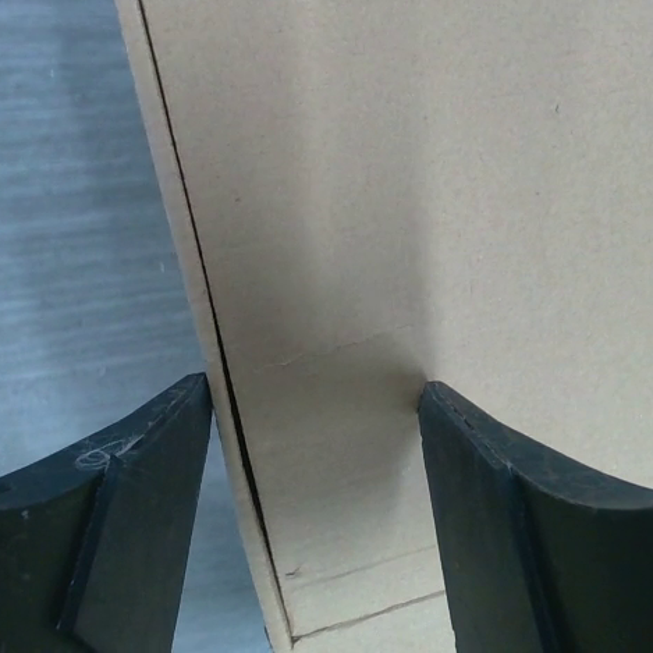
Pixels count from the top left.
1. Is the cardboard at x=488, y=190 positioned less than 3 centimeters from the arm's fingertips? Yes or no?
No
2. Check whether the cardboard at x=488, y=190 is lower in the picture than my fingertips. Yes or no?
No
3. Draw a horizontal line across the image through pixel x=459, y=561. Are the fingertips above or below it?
Above
